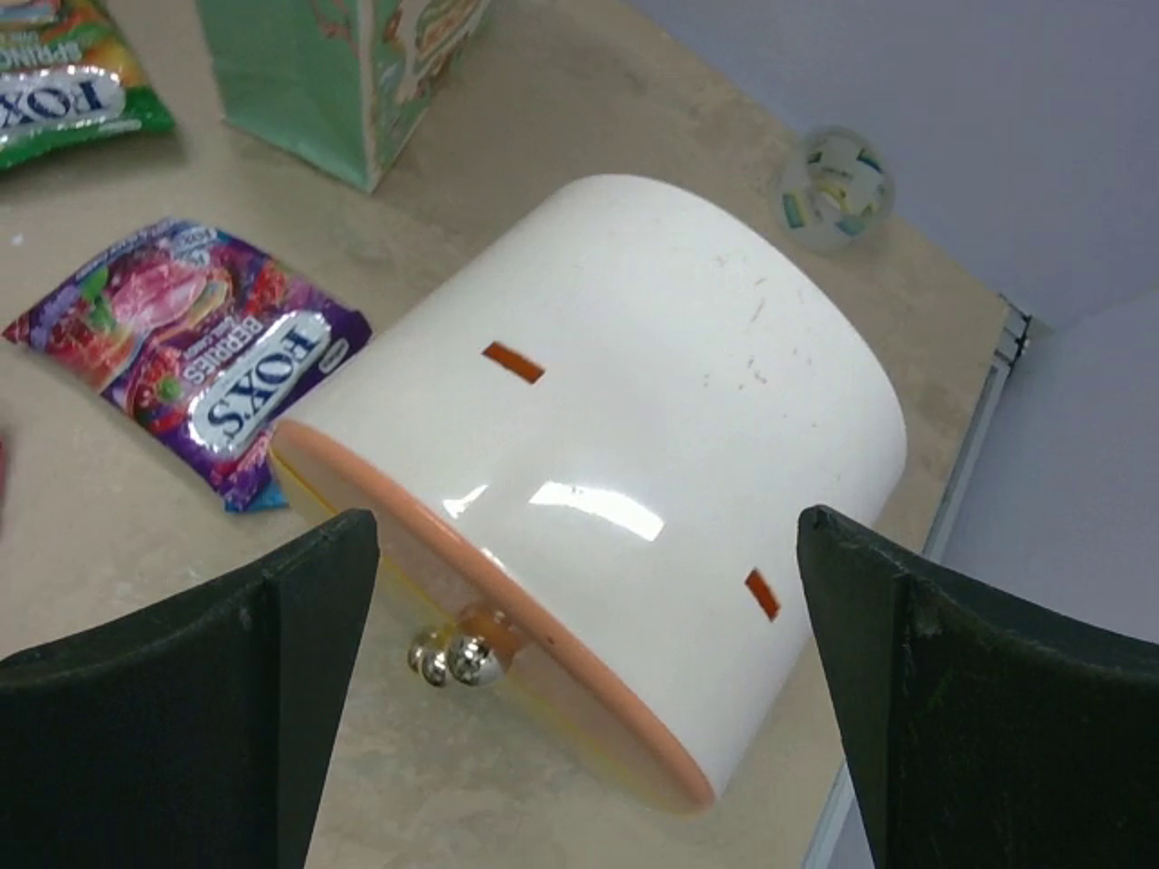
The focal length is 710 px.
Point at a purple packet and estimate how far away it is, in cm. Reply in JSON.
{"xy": [183, 324], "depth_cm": 40.2}
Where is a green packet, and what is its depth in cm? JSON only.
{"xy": [75, 85], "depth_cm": 42.9}
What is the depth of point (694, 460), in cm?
23.3
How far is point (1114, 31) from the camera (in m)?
0.481
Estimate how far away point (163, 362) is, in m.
0.394
